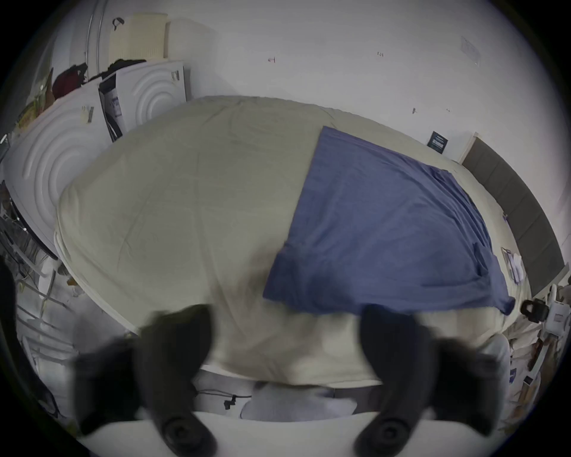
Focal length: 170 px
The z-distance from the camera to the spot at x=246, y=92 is 88.1 cm.
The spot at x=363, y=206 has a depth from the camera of 26.4 cm.
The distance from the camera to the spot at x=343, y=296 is 17.2 cm.
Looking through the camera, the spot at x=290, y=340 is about 14.3 cm away.
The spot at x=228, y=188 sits 25.7 cm from the camera.
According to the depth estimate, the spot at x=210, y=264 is 18.0 cm from the camera.
